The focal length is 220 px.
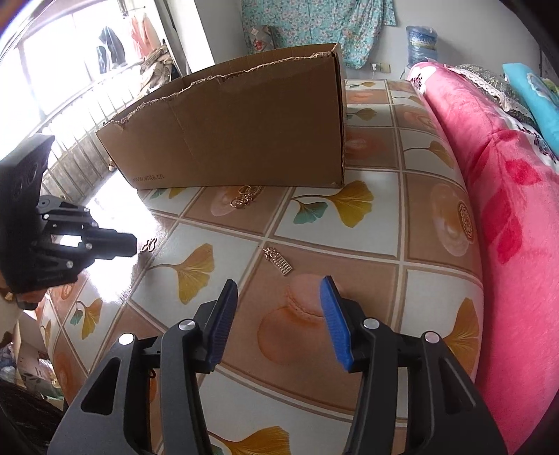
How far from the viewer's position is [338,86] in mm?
115

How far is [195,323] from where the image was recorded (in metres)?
0.077

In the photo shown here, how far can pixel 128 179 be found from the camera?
26.2 cm

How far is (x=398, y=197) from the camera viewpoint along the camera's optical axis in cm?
16.2

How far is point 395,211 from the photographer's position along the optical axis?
15.4cm

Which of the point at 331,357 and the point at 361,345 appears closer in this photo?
the point at 361,345

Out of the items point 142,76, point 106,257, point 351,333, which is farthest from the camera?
point 142,76

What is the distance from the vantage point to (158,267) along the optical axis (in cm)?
17.3

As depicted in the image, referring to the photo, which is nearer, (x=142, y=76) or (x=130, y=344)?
(x=130, y=344)

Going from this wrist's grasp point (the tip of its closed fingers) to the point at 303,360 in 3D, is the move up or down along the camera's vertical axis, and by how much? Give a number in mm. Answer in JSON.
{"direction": "down", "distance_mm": 36}

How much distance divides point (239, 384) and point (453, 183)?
0.806ft

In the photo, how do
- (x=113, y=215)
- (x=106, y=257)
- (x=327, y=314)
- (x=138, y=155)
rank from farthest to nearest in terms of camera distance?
(x=113, y=215) > (x=138, y=155) > (x=106, y=257) > (x=327, y=314)

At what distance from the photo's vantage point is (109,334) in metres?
0.136

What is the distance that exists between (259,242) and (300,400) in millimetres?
115

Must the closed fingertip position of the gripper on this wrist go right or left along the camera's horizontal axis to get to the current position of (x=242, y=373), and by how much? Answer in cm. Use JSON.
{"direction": "left", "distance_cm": 2.1}

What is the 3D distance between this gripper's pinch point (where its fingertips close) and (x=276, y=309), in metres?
0.012

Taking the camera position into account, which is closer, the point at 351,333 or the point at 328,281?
the point at 351,333

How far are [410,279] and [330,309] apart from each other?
2.53 inches

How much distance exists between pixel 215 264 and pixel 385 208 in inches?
5.62

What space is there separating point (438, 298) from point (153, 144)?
0.937 ft

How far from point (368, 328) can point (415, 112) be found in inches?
13.66

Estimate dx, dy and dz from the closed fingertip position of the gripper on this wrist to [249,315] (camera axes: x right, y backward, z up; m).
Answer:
(-0.018, -0.002, -0.017)

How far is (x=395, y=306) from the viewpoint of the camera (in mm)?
111

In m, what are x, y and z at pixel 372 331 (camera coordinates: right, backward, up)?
(0.037, -0.071, -0.039)

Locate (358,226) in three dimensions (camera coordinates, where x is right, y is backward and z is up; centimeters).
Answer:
(6.2, -15.5, 0.4)

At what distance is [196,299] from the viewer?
0.146m

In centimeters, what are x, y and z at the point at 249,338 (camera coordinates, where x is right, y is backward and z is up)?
(-1.6, -12.1, -6.5)
